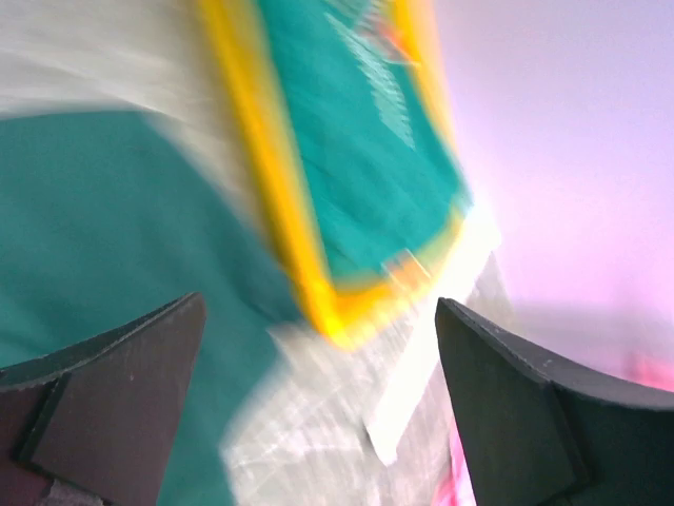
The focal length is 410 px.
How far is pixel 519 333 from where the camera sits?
0.77 m

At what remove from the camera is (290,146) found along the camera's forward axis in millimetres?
324

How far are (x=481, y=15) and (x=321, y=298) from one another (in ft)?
1.34

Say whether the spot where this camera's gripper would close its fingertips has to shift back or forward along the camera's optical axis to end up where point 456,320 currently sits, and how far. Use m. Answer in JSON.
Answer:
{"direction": "back", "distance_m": 0.026}

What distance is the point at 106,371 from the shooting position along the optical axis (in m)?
0.09

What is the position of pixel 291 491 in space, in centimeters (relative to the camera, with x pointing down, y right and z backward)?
(21.3, -4.0, -37.0)

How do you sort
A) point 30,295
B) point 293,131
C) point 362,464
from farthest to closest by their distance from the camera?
point 362,464 > point 293,131 > point 30,295

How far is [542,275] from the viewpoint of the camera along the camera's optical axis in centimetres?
68.6

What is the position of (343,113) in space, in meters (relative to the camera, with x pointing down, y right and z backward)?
(-0.128, 0.007, -0.370)

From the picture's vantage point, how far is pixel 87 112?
22.5cm

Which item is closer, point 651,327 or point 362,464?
point 362,464

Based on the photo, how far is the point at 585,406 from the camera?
0.197ft

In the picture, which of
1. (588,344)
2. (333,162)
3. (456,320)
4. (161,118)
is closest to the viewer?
(456,320)

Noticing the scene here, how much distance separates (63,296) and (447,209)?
36.0cm

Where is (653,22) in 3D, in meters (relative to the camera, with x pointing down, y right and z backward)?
(-0.236, 0.323, -0.415)

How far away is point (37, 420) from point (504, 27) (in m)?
0.57

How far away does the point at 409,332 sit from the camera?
1.591 ft

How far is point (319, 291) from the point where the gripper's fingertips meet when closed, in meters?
0.17

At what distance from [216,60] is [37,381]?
31.7cm

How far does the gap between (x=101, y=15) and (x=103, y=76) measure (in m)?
0.04

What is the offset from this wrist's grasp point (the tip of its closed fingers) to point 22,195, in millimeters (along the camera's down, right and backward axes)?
(-48, -150, -53)

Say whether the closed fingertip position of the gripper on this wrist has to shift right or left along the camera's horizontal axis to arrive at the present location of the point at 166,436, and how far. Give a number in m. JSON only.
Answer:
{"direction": "left", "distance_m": 0.043}

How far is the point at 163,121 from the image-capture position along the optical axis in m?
0.30

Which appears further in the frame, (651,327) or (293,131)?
(651,327)

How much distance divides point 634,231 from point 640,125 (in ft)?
0.51

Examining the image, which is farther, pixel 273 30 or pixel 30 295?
pixel 273 30

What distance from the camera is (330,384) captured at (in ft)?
1.34
